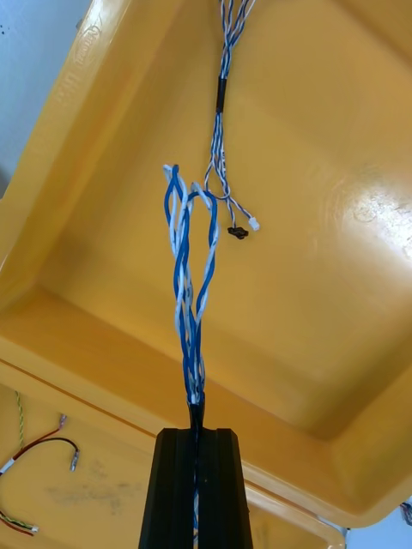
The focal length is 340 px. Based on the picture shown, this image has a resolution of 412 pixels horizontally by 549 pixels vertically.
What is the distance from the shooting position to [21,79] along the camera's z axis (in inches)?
8.47

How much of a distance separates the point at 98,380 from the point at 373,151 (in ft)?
0.783

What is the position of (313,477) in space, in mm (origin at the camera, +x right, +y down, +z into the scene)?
(92, 162, 267)

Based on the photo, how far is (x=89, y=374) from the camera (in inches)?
8.70

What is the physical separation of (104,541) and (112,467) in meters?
0.111

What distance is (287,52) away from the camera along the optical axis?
20.7cm

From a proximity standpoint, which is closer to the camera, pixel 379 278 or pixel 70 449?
pixel 379 278

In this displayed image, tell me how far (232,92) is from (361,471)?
30.3 cm

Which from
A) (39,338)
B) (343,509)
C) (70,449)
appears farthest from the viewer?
(70,449)

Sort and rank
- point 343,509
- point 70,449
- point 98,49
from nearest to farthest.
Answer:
point 98,49 < point 343,509 < point 70,449

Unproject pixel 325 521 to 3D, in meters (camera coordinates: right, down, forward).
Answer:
(0.100, 0.195, 0.264)

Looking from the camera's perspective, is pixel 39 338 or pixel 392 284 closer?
pixel 39 338

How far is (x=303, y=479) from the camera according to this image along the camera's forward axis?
0.259 meters

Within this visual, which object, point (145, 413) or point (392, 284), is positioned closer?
point (145, 413)

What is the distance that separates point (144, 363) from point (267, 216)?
0.144 m

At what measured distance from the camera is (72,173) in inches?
8.28

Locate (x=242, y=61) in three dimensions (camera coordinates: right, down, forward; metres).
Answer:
(0.027, -0.132, 0.208)

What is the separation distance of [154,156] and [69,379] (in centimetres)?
15.6

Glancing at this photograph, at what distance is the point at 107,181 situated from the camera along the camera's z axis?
23.4 cm

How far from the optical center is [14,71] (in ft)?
0.700

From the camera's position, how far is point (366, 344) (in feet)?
0.913

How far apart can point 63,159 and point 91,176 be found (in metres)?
0.052

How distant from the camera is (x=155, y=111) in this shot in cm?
21.8
